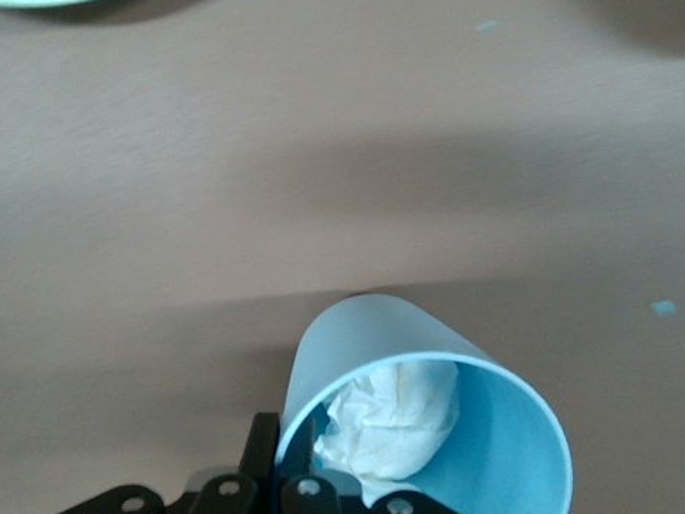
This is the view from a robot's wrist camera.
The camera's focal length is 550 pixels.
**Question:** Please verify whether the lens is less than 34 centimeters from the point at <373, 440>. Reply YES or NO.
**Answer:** YES

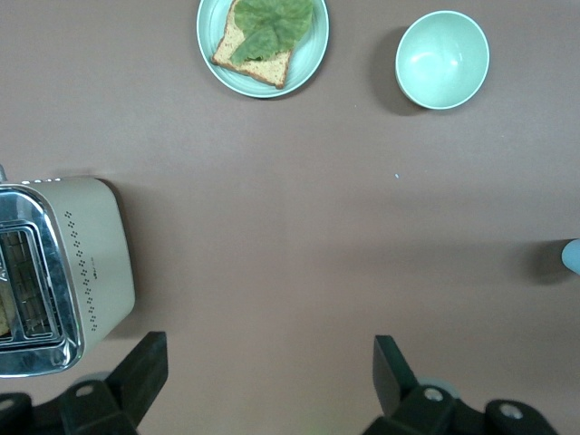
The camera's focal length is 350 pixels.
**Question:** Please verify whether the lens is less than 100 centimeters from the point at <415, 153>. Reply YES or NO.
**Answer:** YES

